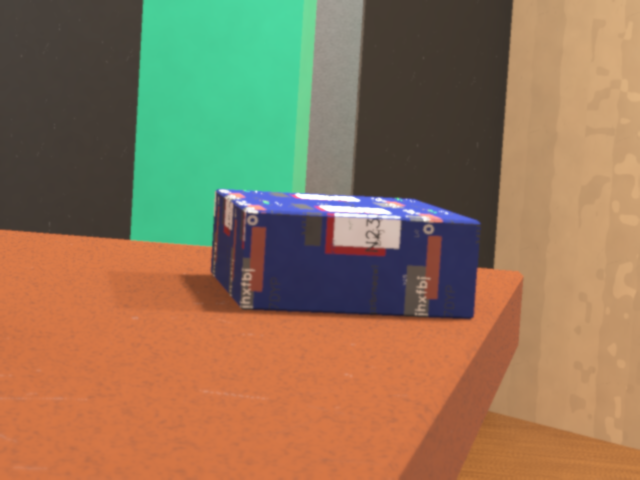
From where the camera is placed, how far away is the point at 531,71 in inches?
169.42

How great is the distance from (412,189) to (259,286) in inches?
146.74

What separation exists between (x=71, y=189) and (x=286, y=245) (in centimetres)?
315.0

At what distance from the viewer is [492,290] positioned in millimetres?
575

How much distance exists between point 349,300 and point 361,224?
2.2 cm

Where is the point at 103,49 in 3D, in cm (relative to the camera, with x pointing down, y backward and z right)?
(-39.8, -360.3, -45.2)

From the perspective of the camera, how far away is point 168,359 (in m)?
0.39

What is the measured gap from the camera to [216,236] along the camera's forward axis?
21.88 inches

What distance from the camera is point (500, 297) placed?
556 mm

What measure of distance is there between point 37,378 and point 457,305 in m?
0.17

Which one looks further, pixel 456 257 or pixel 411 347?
pixel 456 257

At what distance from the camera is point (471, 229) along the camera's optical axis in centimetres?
49.1

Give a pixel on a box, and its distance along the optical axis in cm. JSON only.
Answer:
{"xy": [344, 255], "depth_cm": 48.6}

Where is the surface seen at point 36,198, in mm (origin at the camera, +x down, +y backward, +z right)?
(-85, -3540, -582)

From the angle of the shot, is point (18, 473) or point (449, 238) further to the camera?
point (449, 238)

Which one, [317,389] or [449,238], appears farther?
[449,238]

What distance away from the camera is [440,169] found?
4.25 m

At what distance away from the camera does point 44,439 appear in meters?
0.30
